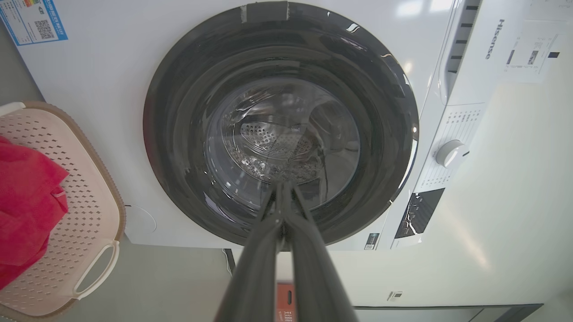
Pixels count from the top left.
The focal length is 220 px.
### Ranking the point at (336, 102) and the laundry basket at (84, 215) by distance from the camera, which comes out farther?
Looks like the laundry basket at (84, 215).

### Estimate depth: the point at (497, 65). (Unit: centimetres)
Estimated at 36.2 centimetres.

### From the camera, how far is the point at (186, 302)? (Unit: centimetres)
101.4 centimetres from the camera.

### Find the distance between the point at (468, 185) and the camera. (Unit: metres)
Around 0.538 metres.

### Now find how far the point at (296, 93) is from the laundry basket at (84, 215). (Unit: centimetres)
Around 49.7 centimetres, point to point.

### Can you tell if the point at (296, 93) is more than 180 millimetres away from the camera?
Yep

